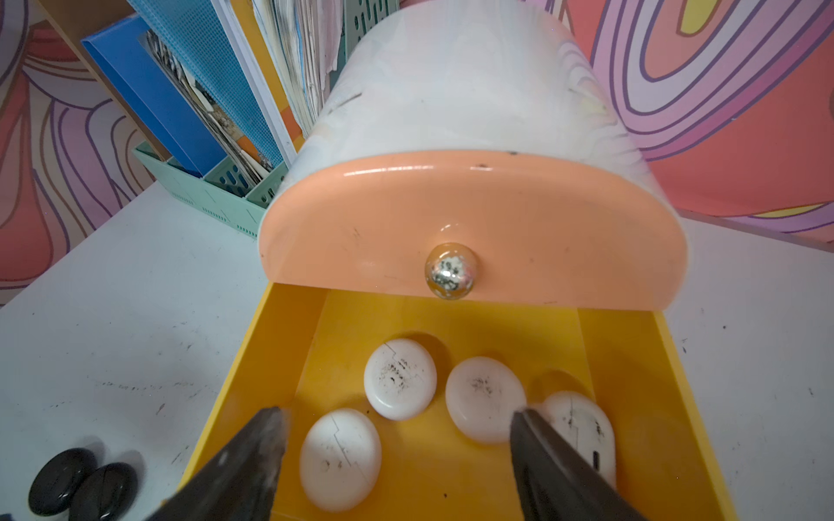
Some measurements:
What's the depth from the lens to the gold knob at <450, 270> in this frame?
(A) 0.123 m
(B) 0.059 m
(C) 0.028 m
(A)
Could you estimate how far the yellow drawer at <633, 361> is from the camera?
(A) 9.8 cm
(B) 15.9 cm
(B)
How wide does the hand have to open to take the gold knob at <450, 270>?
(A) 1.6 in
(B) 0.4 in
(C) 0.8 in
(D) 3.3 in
(C)
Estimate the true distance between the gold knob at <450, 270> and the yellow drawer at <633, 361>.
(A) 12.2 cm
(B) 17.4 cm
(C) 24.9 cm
(A)
